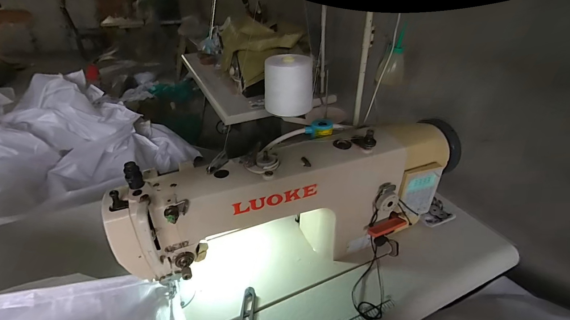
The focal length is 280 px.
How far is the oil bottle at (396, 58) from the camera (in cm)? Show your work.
Endpoints: (403, 24), (389, 85)
Real size ≈ 16.0 cm
Apparent size = √((403 − 389)² + (85 − 24)²) = 63 px
Depth = focal length × real size / apparent size = 280 × 16.0 / 63 = 71.1 cm
